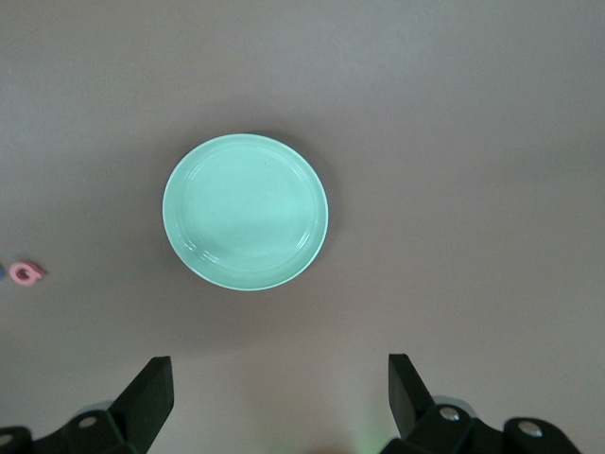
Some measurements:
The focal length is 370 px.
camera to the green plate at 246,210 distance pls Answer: Maybe 460 mm.
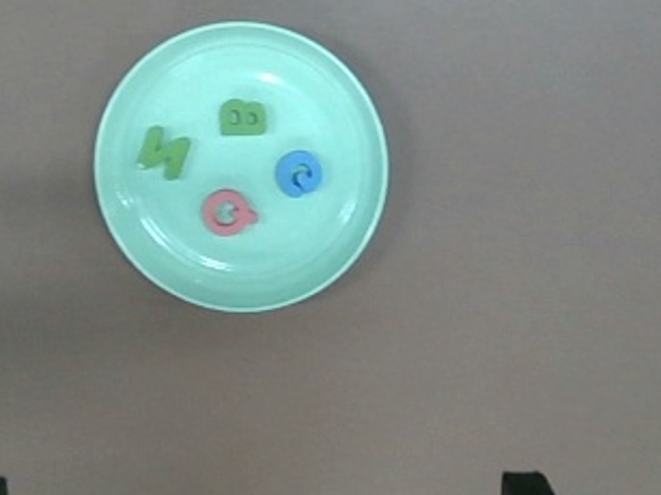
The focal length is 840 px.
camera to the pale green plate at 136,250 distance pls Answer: Maybe 575 mm.
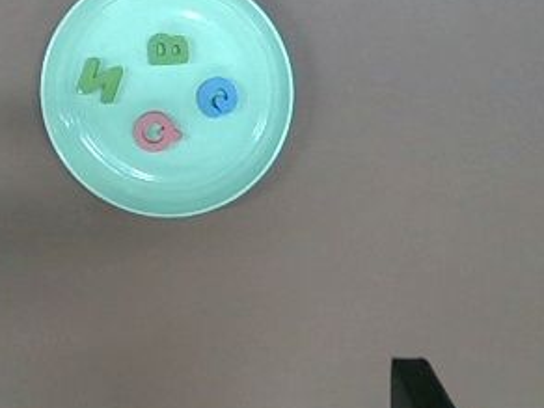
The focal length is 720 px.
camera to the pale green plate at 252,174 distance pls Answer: Maybe 577 mm.
